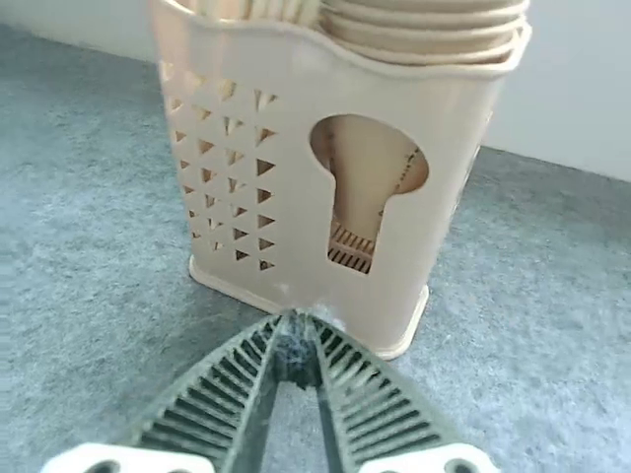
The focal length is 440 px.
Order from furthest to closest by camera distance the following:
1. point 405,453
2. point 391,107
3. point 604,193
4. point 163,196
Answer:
point 604,193
point 163,196
point 391,107
point 405,453

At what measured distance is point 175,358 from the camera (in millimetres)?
230

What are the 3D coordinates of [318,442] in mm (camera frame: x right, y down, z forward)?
(-4, 95, 205)

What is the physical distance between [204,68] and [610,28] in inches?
13.08

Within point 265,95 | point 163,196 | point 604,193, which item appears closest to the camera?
point 265,95

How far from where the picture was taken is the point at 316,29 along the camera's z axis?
148 mm

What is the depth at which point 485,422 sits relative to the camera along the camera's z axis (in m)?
0.221

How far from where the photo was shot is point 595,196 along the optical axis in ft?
1.271

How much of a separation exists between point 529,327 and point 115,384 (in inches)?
9.11

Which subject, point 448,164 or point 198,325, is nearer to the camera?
point 448,164

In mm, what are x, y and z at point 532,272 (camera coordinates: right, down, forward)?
(141, 24, 306)

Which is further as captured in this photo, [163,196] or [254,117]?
[163,196]

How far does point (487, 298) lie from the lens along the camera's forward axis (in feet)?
0.932

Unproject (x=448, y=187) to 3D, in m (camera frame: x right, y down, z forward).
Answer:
(0.046, -0.019, 0.169)

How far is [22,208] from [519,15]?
319mm

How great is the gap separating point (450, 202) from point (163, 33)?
132 mm

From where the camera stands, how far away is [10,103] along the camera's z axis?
41.0 centimetres

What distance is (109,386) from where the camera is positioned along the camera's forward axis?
0.216 metres

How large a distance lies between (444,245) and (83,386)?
23.6cm

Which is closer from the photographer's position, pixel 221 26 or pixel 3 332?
pixel 221 26

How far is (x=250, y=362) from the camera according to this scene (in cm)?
10.6

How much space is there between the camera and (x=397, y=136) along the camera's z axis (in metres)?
0.163

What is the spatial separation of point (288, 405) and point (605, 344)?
0.627ft
